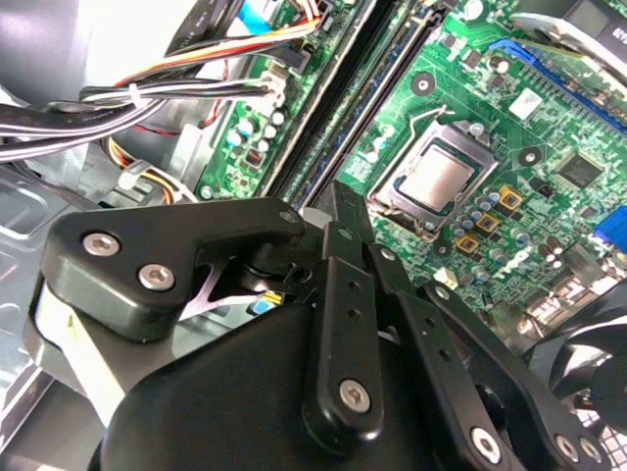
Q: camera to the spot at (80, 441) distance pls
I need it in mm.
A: Looks like 206 millimetres.
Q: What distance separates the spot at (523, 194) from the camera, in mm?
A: 228 millimetres.
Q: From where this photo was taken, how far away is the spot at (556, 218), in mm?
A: Approximately 235 millimetres.
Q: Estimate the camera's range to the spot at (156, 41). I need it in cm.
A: Estimated at 21 centimetres.
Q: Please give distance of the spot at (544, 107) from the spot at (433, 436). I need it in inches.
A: That's roughly 8 inches.
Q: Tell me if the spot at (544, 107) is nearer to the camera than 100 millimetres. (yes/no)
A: no
